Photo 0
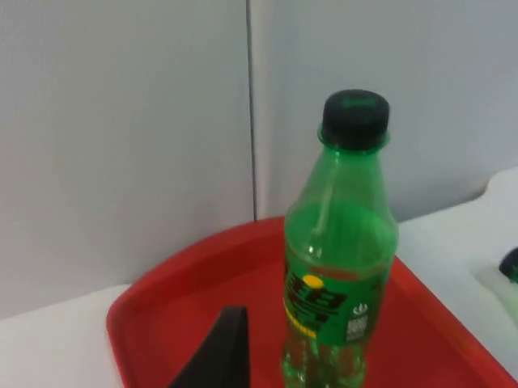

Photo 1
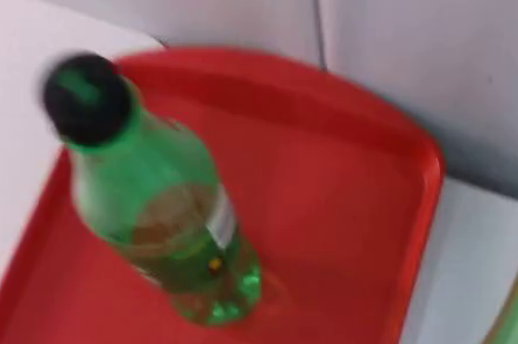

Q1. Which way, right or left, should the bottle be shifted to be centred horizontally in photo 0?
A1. left

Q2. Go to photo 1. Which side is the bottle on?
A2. left

